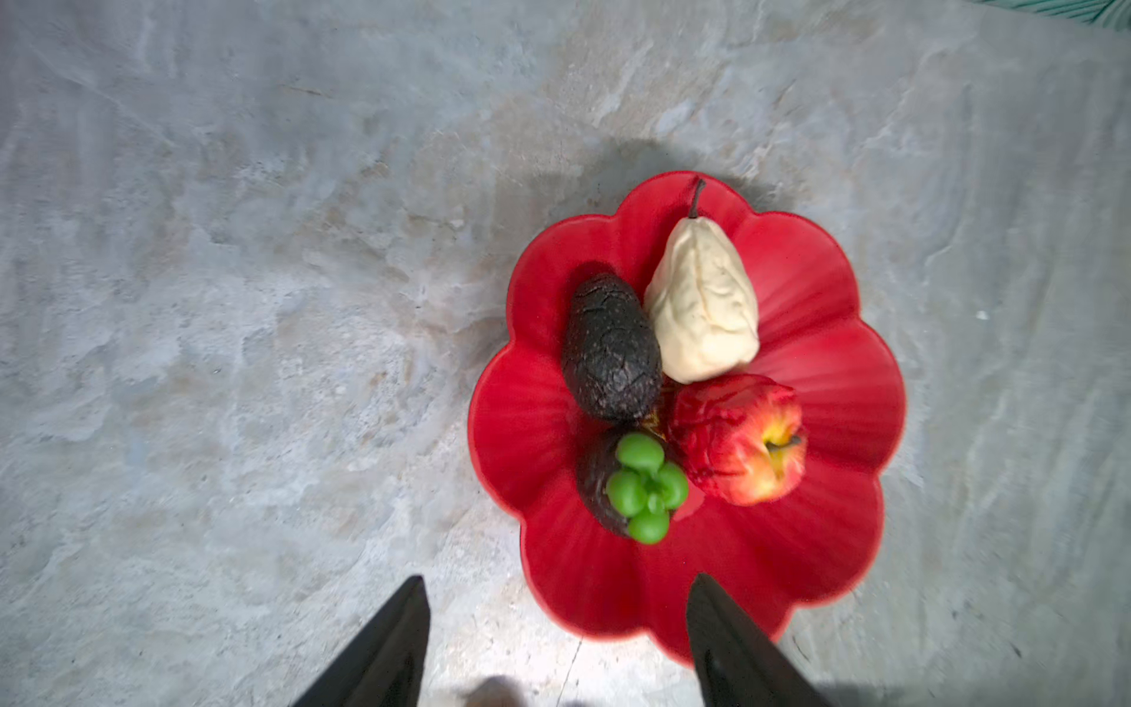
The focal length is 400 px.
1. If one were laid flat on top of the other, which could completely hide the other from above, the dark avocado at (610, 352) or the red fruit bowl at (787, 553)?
the red fruit bowl
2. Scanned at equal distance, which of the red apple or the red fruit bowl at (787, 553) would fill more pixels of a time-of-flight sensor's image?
the red fruit bowl
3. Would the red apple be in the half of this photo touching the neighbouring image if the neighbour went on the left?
no
